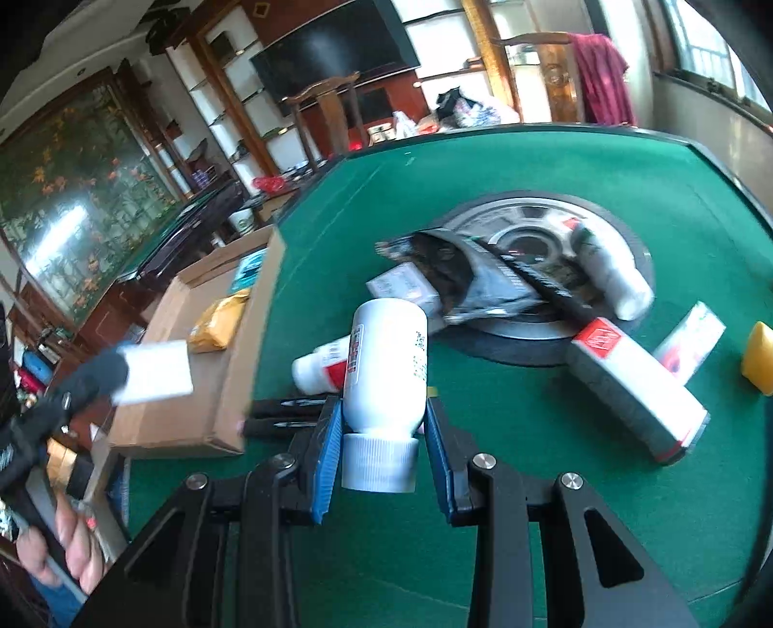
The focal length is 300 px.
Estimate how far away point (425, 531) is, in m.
0.13
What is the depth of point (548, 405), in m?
0.15
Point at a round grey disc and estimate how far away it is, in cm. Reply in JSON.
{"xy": [530, 225], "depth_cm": 25.3}
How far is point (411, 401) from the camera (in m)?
0.11
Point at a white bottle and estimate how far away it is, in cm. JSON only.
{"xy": [385, 387], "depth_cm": 10.5}
